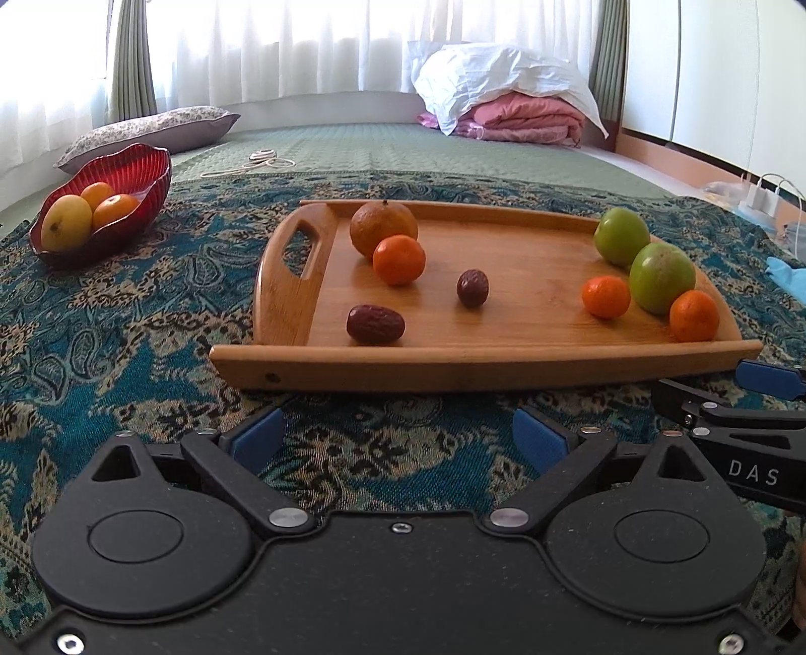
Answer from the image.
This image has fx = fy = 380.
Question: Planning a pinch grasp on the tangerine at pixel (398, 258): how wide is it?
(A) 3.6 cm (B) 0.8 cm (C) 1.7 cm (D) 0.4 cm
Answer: A

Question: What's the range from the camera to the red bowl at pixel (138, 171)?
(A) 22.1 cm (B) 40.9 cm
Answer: B

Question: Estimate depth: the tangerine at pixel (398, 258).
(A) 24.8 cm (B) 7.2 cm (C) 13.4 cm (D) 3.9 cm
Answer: A

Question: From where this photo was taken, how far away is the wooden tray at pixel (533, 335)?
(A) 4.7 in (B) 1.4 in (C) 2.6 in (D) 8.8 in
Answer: D

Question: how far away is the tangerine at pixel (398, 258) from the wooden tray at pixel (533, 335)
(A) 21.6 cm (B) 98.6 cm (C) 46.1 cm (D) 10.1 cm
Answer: D

